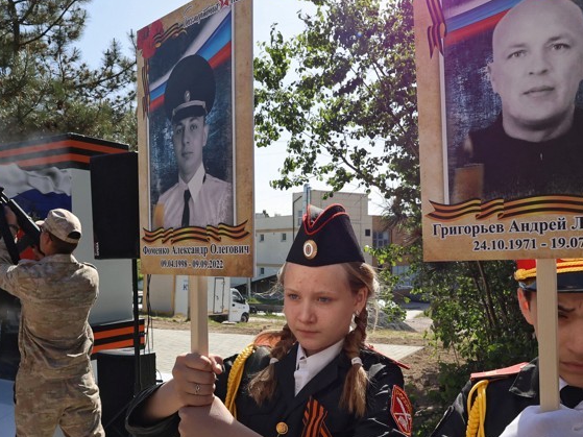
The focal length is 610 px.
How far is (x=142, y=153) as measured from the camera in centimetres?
230

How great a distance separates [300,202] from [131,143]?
9570 millimetres

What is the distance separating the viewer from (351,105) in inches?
251

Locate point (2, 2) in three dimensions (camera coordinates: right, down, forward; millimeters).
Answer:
(-5604, -4129, 12248)

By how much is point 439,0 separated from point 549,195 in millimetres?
557

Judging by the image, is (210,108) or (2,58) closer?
(210,108)

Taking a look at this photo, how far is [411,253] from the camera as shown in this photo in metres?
6.10

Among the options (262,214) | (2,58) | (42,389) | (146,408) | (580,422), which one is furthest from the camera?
(262,214)

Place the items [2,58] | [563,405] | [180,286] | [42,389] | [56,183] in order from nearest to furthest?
[563,405], [42,389], [56,183], [2,58], [180,286]

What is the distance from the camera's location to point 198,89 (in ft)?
6.99

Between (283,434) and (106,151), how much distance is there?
705 cm

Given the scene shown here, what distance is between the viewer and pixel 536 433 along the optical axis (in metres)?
1.28

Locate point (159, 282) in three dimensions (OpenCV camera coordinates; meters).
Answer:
(-4.57, 2.22, 20.70)

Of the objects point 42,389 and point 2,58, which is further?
point 2,58

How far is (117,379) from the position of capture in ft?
19.4

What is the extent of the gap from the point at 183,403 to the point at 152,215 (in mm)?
829

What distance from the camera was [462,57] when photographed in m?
1.55

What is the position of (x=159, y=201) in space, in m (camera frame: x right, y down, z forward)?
(-0.49, -0.06, 2.25)

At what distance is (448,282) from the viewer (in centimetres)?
592

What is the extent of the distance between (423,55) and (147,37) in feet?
3.98

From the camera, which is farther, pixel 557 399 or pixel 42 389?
pixel 42 389

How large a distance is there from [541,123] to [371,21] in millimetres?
5080

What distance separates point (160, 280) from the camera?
20598 millimetres
